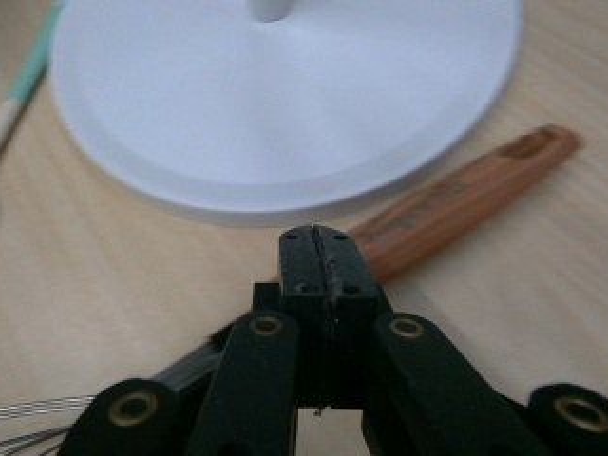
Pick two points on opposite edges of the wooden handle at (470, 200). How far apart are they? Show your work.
True size ≈ 1.9 cm
Edges: (454, 172), (482, 220)
Size in the image = √((482 - 454)² + (220 - 172)²) = 56 px
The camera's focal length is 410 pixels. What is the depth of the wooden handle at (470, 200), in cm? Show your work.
Distance from the camera = focal length × true size / size in the image = 410 × 1.9 / 56 = 13.9 cm
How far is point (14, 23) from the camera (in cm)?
22.1
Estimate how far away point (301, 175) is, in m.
0.151
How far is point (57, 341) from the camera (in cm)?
14.7
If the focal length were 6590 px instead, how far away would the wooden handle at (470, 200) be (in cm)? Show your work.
Distance from the camera = focal length × true size / size in the image = 6590 × 1.9 / 56 = 223.6 cm
